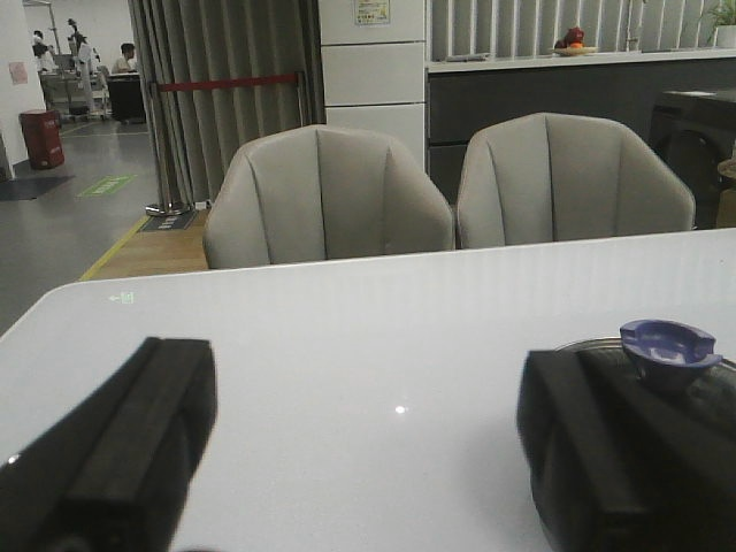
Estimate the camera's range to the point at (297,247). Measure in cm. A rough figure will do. around 116 centimeters
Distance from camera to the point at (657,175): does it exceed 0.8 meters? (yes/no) yes
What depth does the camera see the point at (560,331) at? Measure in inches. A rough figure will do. around 26 inches
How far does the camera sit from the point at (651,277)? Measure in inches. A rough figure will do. around 31 inches
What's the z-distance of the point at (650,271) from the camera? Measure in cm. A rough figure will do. around 82 centimeters
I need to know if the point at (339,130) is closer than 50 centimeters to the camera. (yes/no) no
